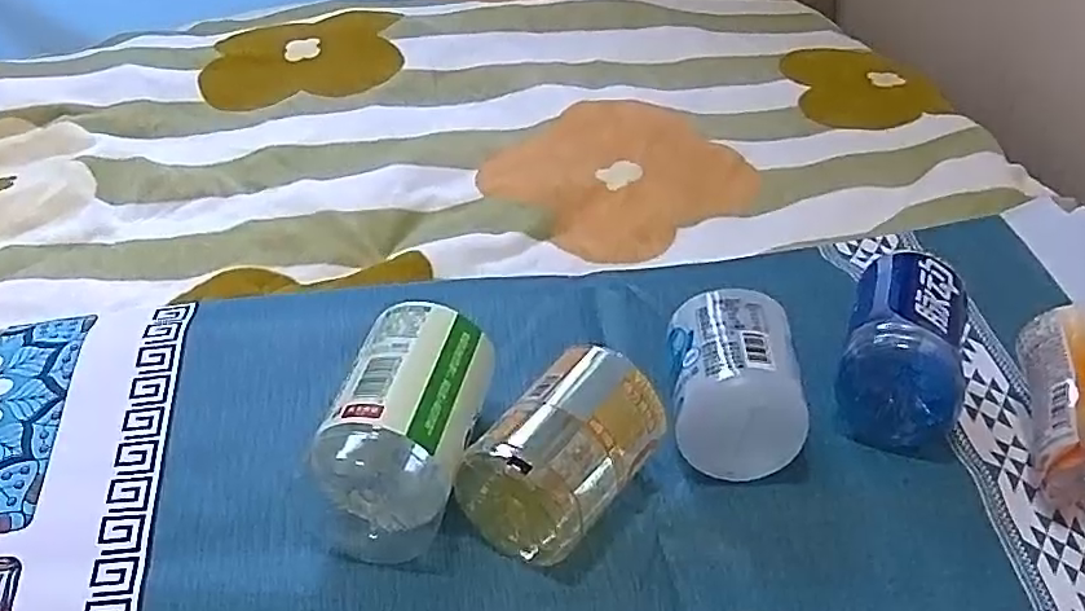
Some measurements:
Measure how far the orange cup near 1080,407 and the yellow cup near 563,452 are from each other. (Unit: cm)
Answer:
about 24.6 cm
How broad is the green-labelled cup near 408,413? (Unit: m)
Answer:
about 0.058 m
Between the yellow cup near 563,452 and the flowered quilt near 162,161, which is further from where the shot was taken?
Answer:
the flowered quilt
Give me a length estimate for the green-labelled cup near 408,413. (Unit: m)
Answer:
about 0.118 m
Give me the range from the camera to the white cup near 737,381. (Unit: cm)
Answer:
about 39.1 cm
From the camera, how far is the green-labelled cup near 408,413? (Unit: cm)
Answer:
about 39.4 cm
